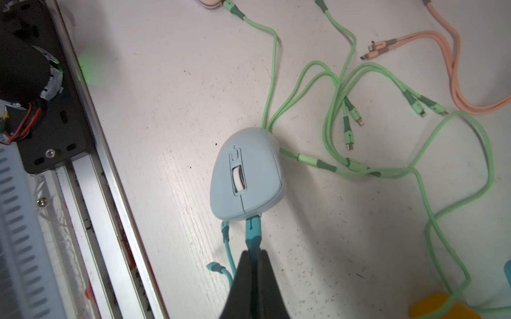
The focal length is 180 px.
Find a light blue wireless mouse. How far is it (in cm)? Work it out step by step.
Pixel: (247, 180)
Opposite edges: (211, 179), (280, 168)
Span in pixels = sqrt((280 - 211)^2 + (179 - 168)^2) = 70 px
Real span: about 5.3 cm
Distance = focal length * real span / span in pixels = 180 * 5.3 / 70 = 13.6 cm
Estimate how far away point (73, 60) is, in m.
0.223
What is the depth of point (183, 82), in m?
0.225
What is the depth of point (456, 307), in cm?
18.0
